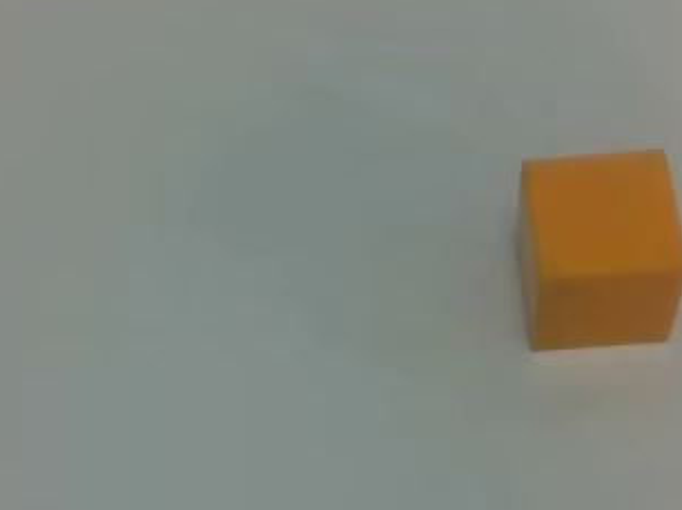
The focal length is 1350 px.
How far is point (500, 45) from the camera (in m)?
0.456
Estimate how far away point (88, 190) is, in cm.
44.0
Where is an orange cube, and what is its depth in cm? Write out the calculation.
Position in the image: (602, 246)
Endpoints: (594, 153), (610, 346)
Span in pixels = √((610 - 594)² + (346 - 153)²) = 194 px
Actual span ≈ 5.5 cm
Distance from the camera = focal length · actual span / span in pixels = 1350 · 5.5 / 194 = 38.3 cm
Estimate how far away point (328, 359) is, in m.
0.400
